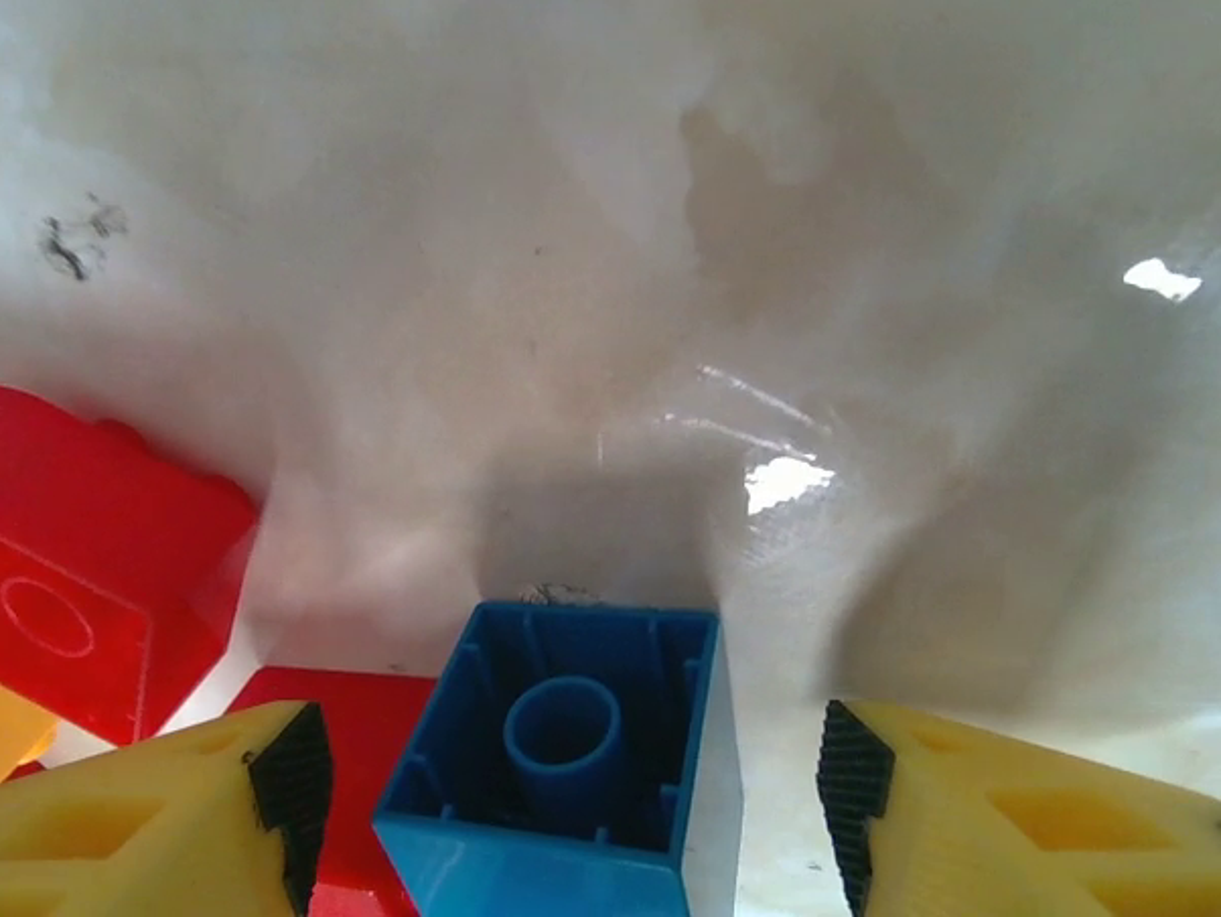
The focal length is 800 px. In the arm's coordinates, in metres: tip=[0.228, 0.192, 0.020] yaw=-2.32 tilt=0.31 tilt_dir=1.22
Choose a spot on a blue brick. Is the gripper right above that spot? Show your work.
Blue brick: at (568, 765)
Where the gripper would land: (577, 740)
Gap right in the picture ≈ 0.000 m
Gap up in the picture ≈ 0.004 m
Picture right, in the arm's axes = (cos(yaw), sin(yaw)) = (cos(-2.32), sin(-2.32)) = (-0.681, -0.732)
Picture up, in the arm's axes = (-sin(yaw), cos(yaw)) = (0.732, -0.681)
Move = gap right · picture right + gap up · picture up = 0.000 · (-0.681, -0.732) + 0.004 · (0.732, -0.681) = (0.003, -0.003) m
Goal = tip + move = (0.228, 0.192) + (0.003, -0.003) = (0.231, 0.189) m
Distance to move = √(0.003² + (-0.003)²) = 0.004 m
Lined up (within 0.02 m)? 0.004 < 0.02, so yes
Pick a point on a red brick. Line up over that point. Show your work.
Red brick: at (65, 552)
Where the gripper would land: (577, 740)
Gap right in the picture ≈ -0.056 m
Gap up in the picture ≈ 0.023 m
Picture right, in the arm's axes = (cos(yaw), sin(yaw)) = (cos(-2.32), sin(-2.32)) = (-0.681, -0.732)
Picture up, in the arm's axes = (-sin(yaw), cos(yaw)) = (0.732, -0.681)
Move = gap right · picture right + gap up · picture up = -0.056 · (-0.681, -0.732) + 0.023 · (0.732, -0.681) = (0.055, 0.025) m
Goal = tip + move = (0.228, 0.192) + (0.055, 0.025) = (0.283, 0.217) m
Distance to move = √(0.055² + 0.025²) = 0.060 m
Lined up before the move (within 0.02 m)? 0.060 ≥ 0.02, so no
